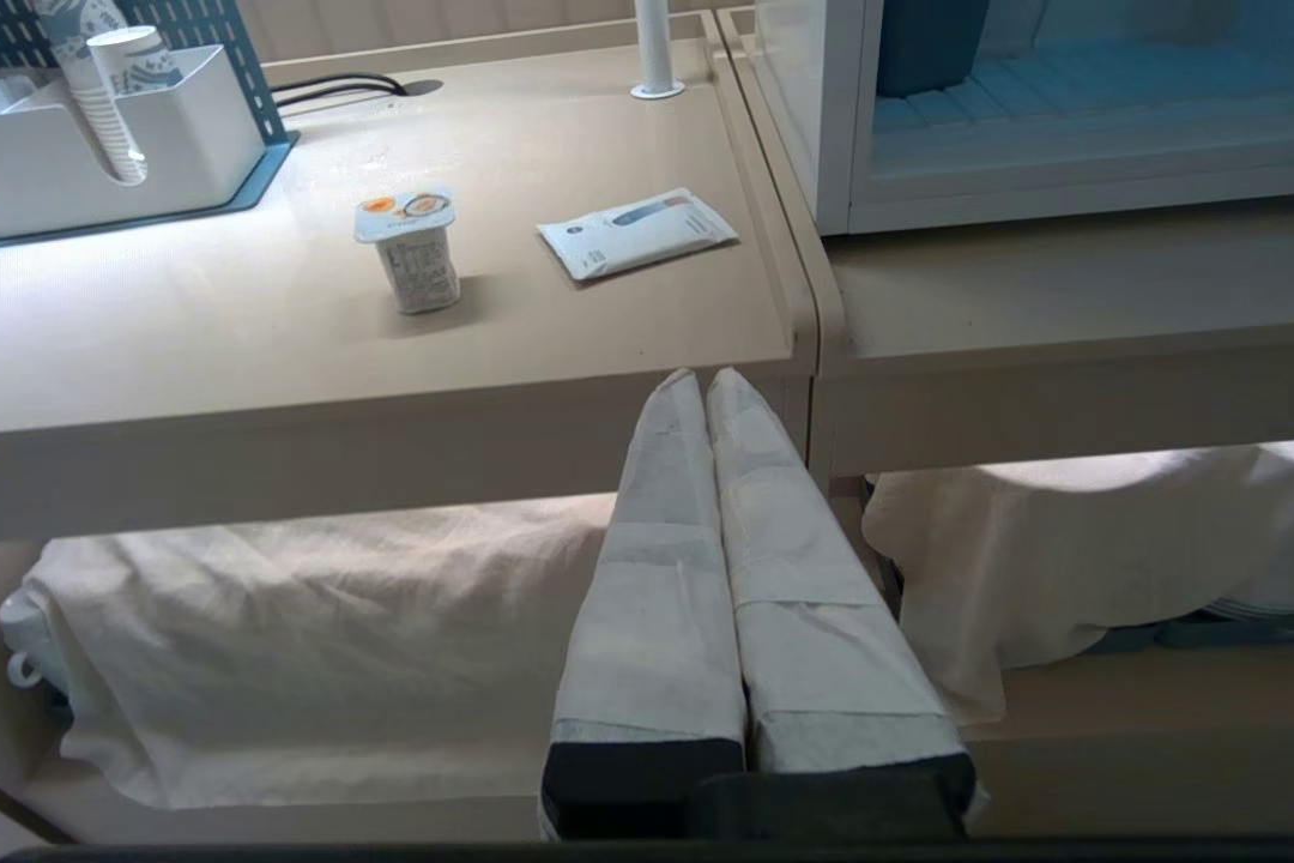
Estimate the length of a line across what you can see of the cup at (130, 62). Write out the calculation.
Physical size ≈ 5.7 cm
Endpoints: (101, 76), (167, 45)
Size in pixels = √((167 - 101)² + (76 - 45)²) = 73 px
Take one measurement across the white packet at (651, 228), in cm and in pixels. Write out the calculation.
Physical size ≈ 12.3 cm
Endpoints: (557, 254), (716, 212)
Size in pixels = √((716 - 557)² + (254 - 212)²) = 164 px
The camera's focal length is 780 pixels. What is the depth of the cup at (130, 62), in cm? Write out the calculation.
Distance = focal length · physical size / size in pixels = 780 · 5.7 / 73 = 60.9 cm
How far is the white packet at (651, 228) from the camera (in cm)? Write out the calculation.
Distance = focal length · physical size / size in pixels = 780 · 12.3 / 164 = 58.5 cm
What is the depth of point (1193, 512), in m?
0.704
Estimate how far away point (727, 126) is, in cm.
70.6
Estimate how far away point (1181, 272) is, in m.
0.475
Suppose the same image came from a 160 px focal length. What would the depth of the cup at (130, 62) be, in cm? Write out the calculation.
Distance = focal length · physical size / size in pixels = 160 · 5.7 / 73 = 12.5 cm
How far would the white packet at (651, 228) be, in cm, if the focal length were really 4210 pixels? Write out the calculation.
Distance = focal length · physical size / size in pixels = 4210 · 12.3 / 164 = 315.8 cm
